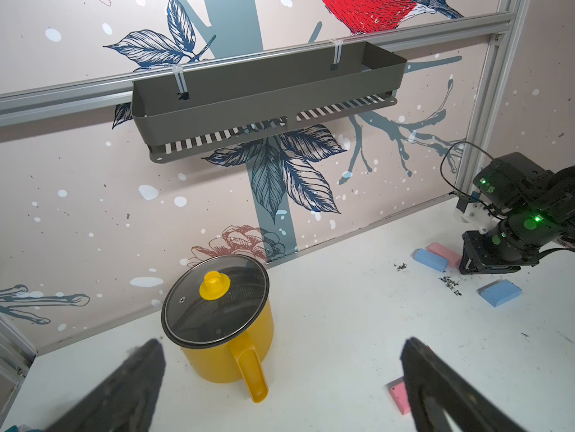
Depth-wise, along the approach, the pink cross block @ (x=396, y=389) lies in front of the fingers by 0.141 meters.
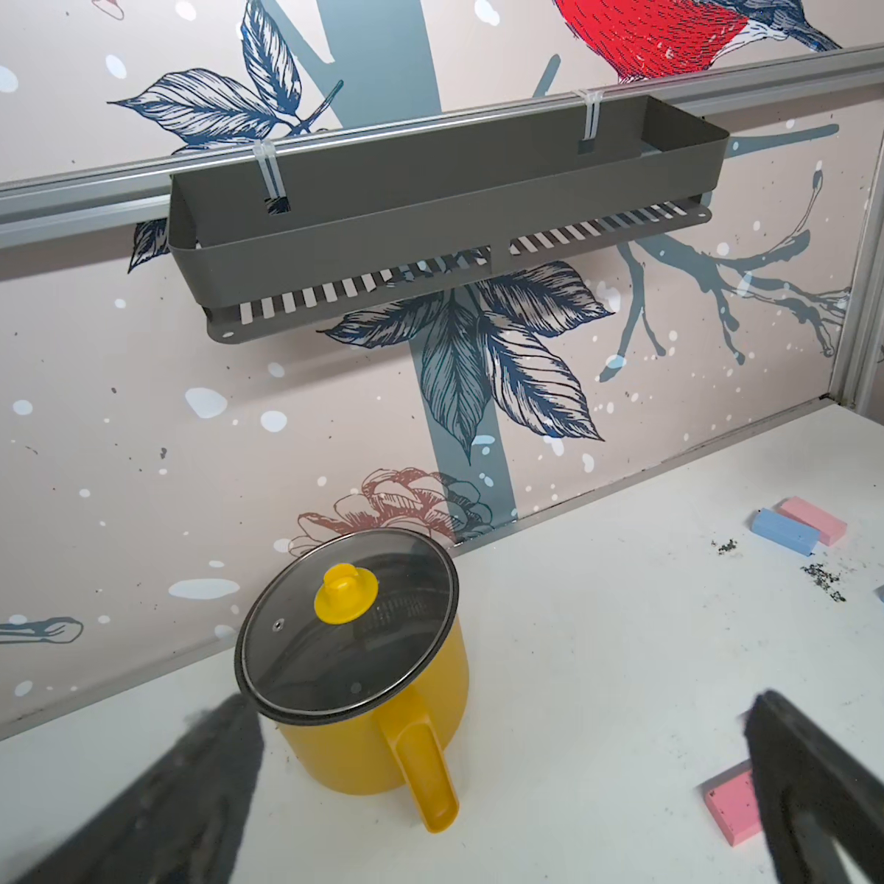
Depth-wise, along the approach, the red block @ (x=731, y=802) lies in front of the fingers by 0.137 meters.
